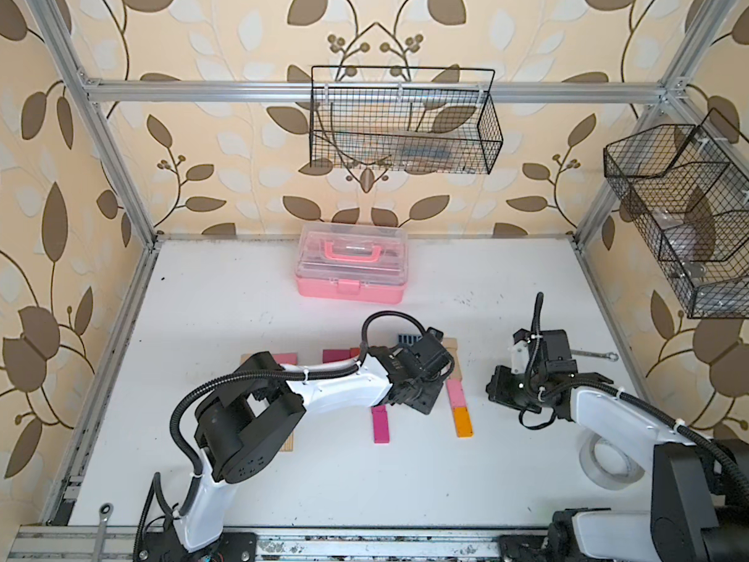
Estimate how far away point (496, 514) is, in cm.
80.6
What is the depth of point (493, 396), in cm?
81.0
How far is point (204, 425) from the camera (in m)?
0.526
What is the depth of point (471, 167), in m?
0.891
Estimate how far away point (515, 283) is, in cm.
113.4
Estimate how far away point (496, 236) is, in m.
1.257
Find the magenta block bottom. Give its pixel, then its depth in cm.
(381, 430), 88.3 cm
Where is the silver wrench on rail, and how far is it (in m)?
(105, 512), 0.803 m
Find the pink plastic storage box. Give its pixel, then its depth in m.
(354, 263), 1.014 m
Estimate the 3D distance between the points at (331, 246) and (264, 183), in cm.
24.9
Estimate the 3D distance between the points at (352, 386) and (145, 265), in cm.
86.9
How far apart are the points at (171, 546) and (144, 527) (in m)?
0.139
